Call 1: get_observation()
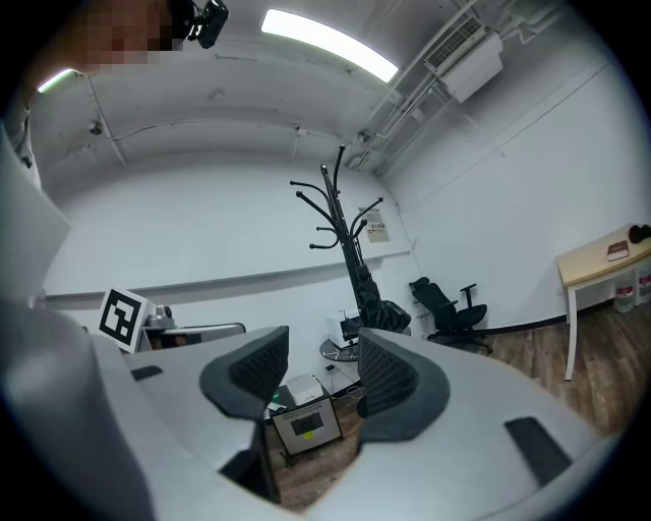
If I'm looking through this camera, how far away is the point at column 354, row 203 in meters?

The range from the camera to the point at column 354, row 203 is 2.11 m.

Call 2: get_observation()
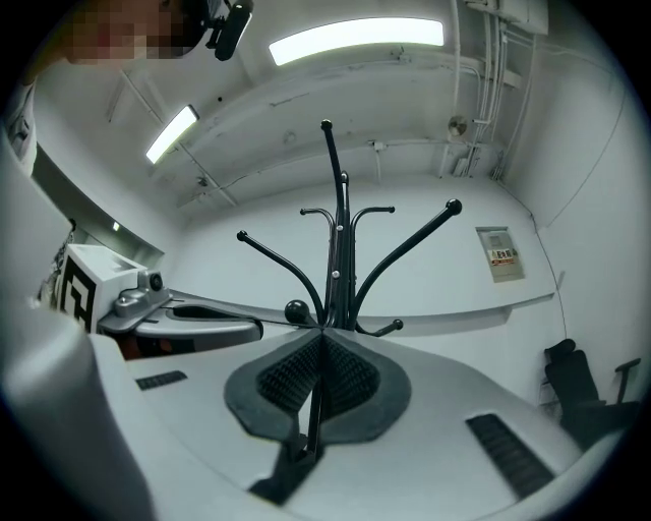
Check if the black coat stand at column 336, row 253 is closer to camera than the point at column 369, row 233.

yes

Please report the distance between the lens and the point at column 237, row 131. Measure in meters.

In this image, the depth of the point at column 237, row 131 is roughly 1.49 m.

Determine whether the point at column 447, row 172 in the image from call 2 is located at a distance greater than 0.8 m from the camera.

yes

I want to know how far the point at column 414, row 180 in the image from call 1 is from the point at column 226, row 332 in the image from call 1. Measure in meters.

The distance separating the point at column 414, row 180 in the image from call 1 and the point at column 226, row 332 in the image from call 1 is roughly 2.84 m.

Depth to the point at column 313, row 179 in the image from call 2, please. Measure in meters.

Measured from the camera, the point at column 313, row 179 in the image from call 2 is 1.88 m away.

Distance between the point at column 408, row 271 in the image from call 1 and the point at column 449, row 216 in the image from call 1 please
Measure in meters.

The segment joining the point at column 408, row 271 in the image from call 1 and the point at column 449, row 216 in the image from call 1 has a length of 1.00 m.

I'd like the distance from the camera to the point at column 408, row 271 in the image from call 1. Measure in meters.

The image puts the point at column 408, row 271 in the image from call 1 at a depth of 2.21 m.

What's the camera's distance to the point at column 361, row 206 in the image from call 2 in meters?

By my estimate, the point at column 361, row 206 in the image from call 2 is 1.57 m from the camera.

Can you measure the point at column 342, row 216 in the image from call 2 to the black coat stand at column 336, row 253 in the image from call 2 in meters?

The real-world distance between the point at column 342, row 216 in the image from call 2 and the black coat stand at column 336, row 253 in the image from call 2 is approximately 0.08 m.

